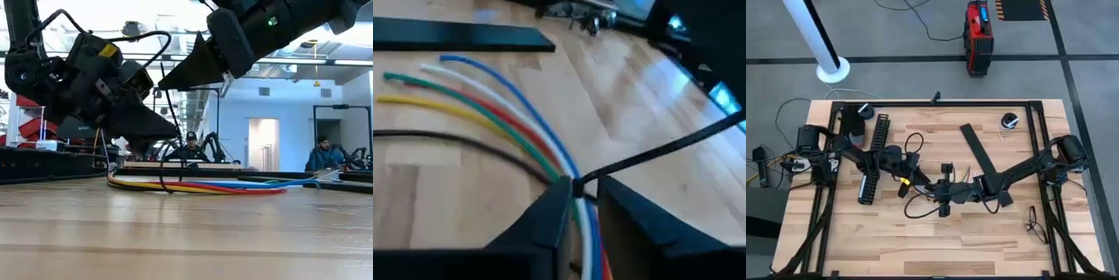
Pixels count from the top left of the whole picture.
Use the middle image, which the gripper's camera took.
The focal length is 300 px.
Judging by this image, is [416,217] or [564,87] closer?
[416,217]

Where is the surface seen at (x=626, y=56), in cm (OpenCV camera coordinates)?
(10.7, -13.3, 47.3)

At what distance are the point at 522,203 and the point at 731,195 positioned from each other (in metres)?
0.20

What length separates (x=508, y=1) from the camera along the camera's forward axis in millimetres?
486

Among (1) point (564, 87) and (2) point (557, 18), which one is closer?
(1) point (564, 87)

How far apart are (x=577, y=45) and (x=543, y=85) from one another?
0.503 ft

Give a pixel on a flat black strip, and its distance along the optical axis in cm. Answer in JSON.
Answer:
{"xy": [405, 32], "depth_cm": 29.0}

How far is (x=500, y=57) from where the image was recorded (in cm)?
33.2

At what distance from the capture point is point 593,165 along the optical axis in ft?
0.79

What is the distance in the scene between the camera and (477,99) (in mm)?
251

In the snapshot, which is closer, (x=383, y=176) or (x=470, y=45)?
(x=383, y=176)

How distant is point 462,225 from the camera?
16.5cm

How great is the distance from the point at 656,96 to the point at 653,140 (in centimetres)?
11.2

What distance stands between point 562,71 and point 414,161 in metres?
0.22

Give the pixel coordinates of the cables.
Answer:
(496, 109)

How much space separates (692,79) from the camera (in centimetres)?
49.1

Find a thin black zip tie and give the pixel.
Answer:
[660, 150]

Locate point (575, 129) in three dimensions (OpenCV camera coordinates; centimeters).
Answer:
(1.4, -1.0, 27.2)

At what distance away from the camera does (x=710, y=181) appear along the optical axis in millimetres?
281

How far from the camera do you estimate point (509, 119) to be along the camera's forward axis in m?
0.25
